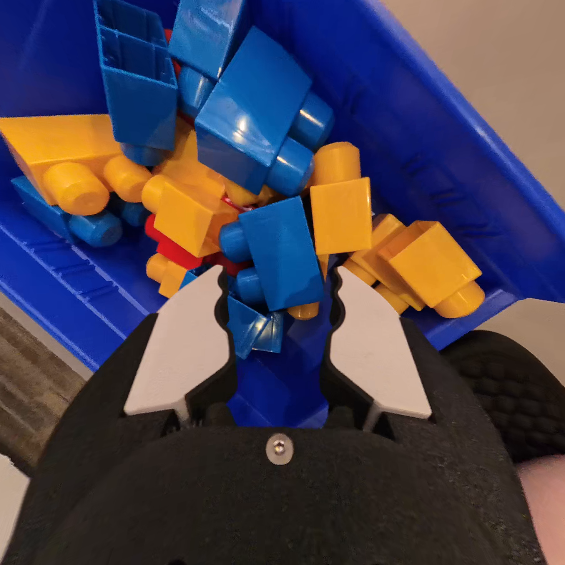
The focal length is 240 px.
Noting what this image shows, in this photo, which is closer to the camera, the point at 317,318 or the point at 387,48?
the point at 387,48

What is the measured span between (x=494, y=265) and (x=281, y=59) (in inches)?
6.19

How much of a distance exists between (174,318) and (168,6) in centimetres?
20.7

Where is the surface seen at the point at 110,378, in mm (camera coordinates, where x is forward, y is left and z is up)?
(67, 48, -27)

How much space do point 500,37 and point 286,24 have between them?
143 mm

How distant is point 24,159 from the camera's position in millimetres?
128

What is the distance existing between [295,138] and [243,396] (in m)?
0.191

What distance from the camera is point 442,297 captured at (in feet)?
0.436

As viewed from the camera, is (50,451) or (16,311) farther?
(16,311)

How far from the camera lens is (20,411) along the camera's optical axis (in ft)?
4.909

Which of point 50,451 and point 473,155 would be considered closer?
point 50,451

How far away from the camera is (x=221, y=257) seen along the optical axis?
0.179 meters

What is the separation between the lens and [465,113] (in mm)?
81

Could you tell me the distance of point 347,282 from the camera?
0.112 m

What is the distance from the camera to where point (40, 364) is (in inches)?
53.20

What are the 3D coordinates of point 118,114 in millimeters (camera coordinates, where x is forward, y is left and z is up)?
(121, 84, 86)

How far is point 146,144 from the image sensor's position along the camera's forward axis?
14.0 centimetres

